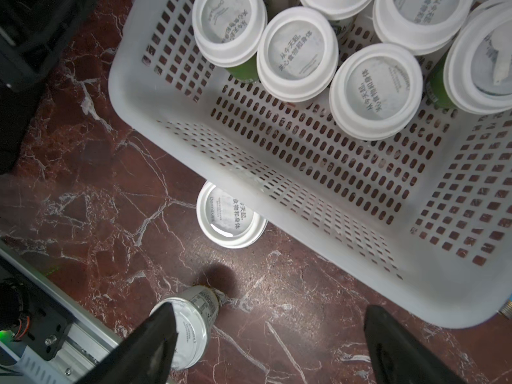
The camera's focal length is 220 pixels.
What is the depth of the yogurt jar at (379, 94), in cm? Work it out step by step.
True size ≈ 6.9 cm
Opposite edges: (345, 60), (408, 123)
Size in the image = √((408 - 345)² + (123 - 60)²) = 89 px
Distance from the camera = focal length · true size / size in the image = 220 · 6.9 / 89 = 17.1 cm
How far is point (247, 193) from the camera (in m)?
0.17
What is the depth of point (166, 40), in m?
0.21
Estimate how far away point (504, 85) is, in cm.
17.0
